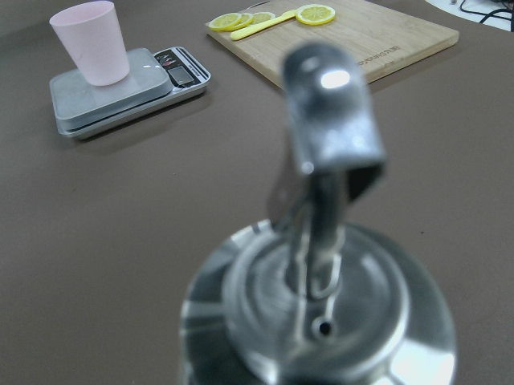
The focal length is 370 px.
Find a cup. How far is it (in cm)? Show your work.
Pixel: (86, 27)
Endpoints: (67, 51), (122, 36)
Span in pixels = √((122 - 67)² + (51 - 36)²) = 57 px
Real span ≈ 6.6 cm
Distance from the camera = focal length · real span / span in pixels = 370 · 6.6 / 57 = 42.8 cm
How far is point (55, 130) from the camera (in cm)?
49.7
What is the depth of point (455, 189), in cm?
32.1
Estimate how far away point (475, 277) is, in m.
0.262
